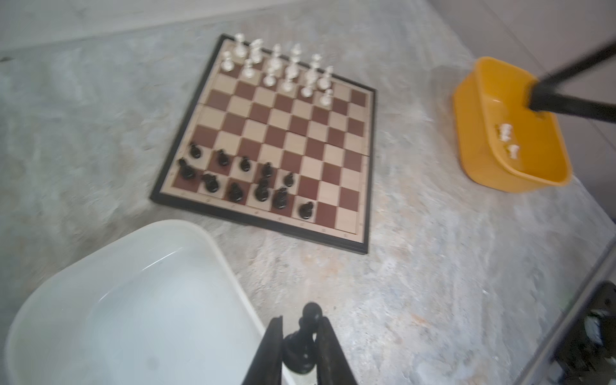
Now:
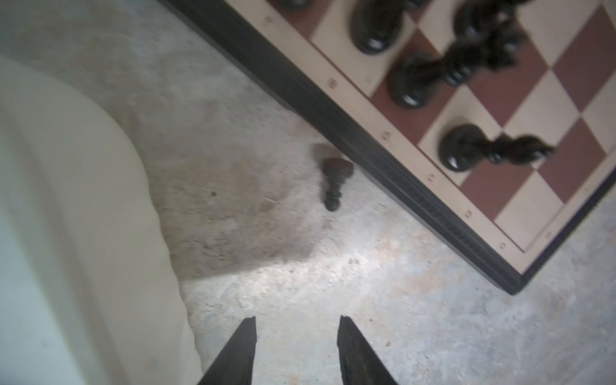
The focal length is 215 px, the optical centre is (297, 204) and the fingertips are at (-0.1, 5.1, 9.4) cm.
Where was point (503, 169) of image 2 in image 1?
[326, 210]
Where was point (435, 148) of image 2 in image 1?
[297, 214]
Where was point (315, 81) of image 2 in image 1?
[251, 214]
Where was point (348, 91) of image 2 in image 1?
[262, 212]
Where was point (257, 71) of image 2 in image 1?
[233, 219]
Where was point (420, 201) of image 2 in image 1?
[306, 234]
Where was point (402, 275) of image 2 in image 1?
[320, 268]
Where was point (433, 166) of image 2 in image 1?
[300, 220]
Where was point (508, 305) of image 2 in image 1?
[380, 262]
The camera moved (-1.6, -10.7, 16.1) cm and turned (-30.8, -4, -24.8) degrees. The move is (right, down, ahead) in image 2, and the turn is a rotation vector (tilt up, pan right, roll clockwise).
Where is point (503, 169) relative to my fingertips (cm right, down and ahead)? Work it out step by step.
In image 1: (326, 210)
Lens distortion: small
With the camera's turn undone = (326, 210) rotated by (30.8, 4, 24.8) degrees = (367, 105)
Parallax in x = 367 - 503 = -136 px
Pixels from centre = 367 - 297 = 70 px
Depth = (focal length · move right - pixels from centre · move ahead) / parallax = (215 · (-1.6) - 70 · 16.1) / (-136) = (-344 - 1127) / (-136) = -1471 / (-136) = 10.8 cm
Right of the camera = (x - centre x) · depth / focal length = (503 - 297) · 10.8 / 215 = 10.3 cm
Down from the camera = (y - centre y) · depth / focal length = (169 - 204) · 10.8 / 215 = -1.8 cm
Offset = (right, down, depth) - fingertips = (10.3, -1.8, 10.8) - (-0.1, 5.1, 9.4) = (10.4, -6.9, 1.4) cm
If I closed now, would that point be between the fingertips? no
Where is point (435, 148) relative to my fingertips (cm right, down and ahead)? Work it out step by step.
In image 1: (297, 214)
Lens distortion: small
With the camera's turn undone = (297, 214) rotated by (30.8, 4, 24.8) degrees = (336, 96)
Parallax in x = 336 - 435 = -99 px
Pixels from centre = 336 - 297 = 39 px
Depth = (focal length · move right - pixels from centre · move ahead) / parallax = (215 · (-1.6) - 39 · 16.1) / (-99) = (-344 - 627.9) / (-99) = -971.9 / (-99) = 9.8 cm
Right of the camera ≈ 6.3 cm
Down from the camera ≈ -2.4 cm
Offset = (right, down, depth) - fingertips = (6.3, -2.4, 9.8) - (-0.1, 5.1, 9.4) = (6.4, -7.5, 0.4) cm
If I closed now, would that point be between the fingertips? no
